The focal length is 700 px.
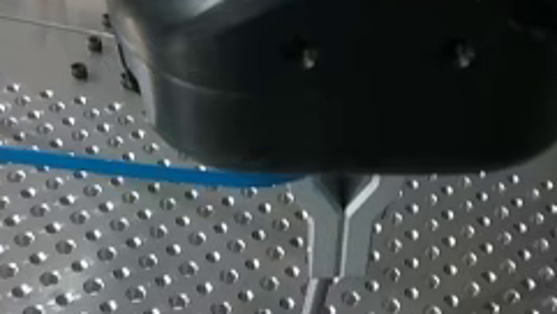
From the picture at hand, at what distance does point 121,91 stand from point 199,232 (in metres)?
0.124

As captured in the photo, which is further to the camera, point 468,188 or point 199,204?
point 468,188

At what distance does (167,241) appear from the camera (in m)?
0.350

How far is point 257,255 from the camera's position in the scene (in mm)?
350

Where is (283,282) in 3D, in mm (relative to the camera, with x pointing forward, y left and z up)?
(338, -2, -61)

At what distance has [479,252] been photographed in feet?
1.206

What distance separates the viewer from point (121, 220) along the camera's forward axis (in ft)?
1.174

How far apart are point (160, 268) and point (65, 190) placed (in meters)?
0.073

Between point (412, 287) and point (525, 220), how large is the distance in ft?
0.295

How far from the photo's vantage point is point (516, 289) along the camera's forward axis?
0.352m

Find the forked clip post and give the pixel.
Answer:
(331, 252)

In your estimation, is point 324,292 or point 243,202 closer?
point 324,292

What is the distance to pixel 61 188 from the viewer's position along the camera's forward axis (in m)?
0.369

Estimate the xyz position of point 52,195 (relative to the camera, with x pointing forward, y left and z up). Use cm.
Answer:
(36.5, 11.7, -2.0)

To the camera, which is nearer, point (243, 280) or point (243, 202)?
point (243, 280)

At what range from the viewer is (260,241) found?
357 mm

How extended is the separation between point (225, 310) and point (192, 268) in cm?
2.9

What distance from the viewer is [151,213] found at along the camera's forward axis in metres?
0.364
